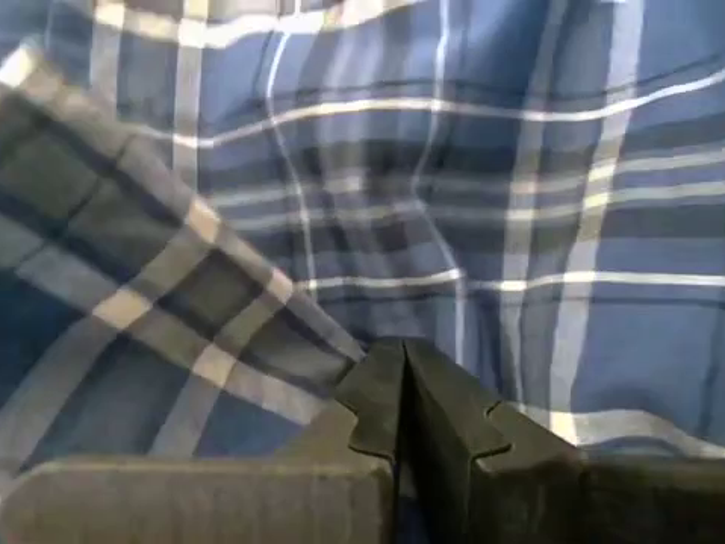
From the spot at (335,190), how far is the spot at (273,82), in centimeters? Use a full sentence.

The estimated distance from the spot at (273,82) to the spot at (335,190) is 3.7 centimeters.

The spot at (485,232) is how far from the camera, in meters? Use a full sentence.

The distance from the camera to the spot at (485,232) is 0.120 meters.

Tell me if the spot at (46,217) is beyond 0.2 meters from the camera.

no

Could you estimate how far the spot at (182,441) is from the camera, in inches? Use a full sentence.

Measured from the camera, the spot at (182,441) is 3.8 inches away.

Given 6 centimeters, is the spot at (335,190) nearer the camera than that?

no

